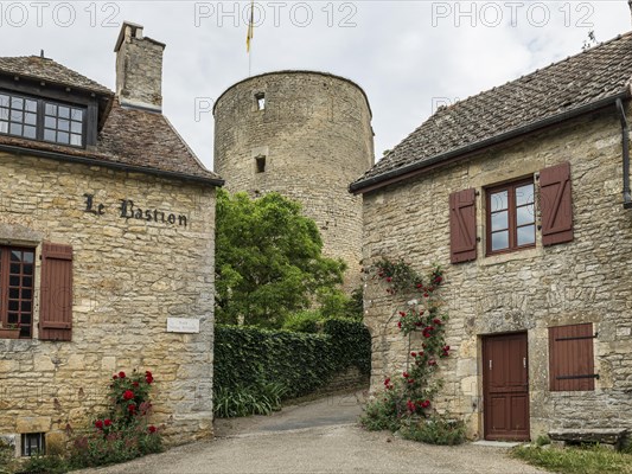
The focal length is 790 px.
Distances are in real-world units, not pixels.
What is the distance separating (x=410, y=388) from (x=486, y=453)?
228cm

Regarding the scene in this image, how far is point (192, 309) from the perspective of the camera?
13.1 m

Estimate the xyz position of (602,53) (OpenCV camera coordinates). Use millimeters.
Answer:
(4800, -3065, 13290)

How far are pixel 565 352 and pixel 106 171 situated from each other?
748 cm

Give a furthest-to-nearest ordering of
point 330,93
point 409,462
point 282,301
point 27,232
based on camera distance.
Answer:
1. point 330,93
2. point 282,301
3. point 27,232
4. point 409,462

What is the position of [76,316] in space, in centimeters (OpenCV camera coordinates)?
(-362, 121, 1196)

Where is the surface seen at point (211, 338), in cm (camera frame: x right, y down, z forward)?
(-173, 168, 1315)

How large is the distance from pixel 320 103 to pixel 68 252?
1712 centimetres

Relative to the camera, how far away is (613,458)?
366 inches

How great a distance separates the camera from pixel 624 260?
34.6 ft

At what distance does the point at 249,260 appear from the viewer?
21.4 metres

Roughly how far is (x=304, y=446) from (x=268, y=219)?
11236 millimetres

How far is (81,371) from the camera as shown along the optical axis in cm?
1187

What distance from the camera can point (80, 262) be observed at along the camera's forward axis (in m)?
12.2

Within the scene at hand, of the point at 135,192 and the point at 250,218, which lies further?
the point at 250,218

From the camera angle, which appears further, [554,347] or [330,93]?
[330,93]

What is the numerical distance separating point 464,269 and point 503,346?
1.35 m

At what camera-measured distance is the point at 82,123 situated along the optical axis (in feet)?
42.1

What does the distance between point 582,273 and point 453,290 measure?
7.45 feet

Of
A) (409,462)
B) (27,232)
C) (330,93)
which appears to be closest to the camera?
(409,462)

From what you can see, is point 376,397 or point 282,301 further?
point 282,301

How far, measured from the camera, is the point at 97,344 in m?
12.1

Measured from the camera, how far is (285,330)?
1901cm
